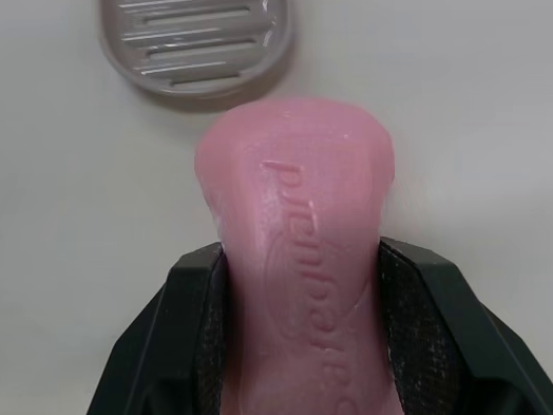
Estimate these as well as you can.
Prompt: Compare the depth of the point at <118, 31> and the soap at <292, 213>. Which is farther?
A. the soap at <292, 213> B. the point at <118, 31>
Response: B. the point at <118, 31>

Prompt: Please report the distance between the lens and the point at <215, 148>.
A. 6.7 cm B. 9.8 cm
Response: B. 9.8 cm

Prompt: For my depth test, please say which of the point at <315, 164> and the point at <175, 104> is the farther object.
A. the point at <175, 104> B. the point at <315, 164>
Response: A. the point at <175, 104>

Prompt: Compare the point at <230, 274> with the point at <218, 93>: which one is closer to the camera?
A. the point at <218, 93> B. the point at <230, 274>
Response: B. the point at <230, 274>

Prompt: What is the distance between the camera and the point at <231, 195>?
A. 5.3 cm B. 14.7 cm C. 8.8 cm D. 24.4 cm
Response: C. 8.8 cm

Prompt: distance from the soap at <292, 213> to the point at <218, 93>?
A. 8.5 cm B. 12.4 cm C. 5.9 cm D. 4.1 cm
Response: C. 5.9 cm

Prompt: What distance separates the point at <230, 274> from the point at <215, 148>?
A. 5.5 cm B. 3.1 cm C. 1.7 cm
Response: B. 3.1 cm

